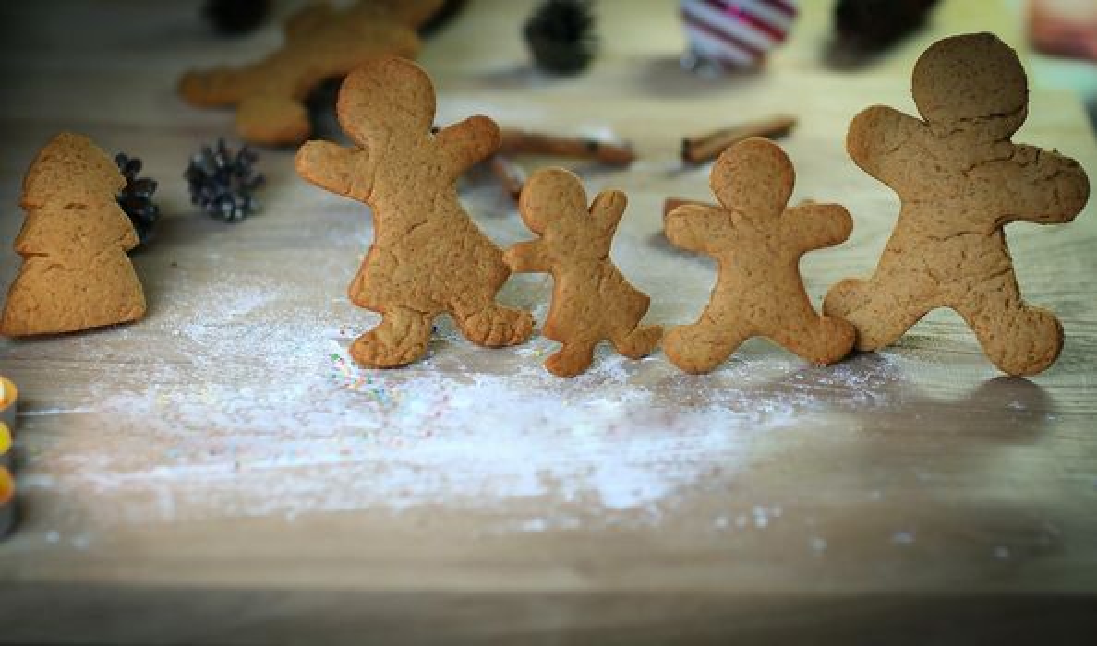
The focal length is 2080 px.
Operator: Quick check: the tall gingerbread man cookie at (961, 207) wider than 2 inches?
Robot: yes
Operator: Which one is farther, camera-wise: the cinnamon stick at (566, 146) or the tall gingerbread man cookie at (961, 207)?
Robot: the cinnamon stick
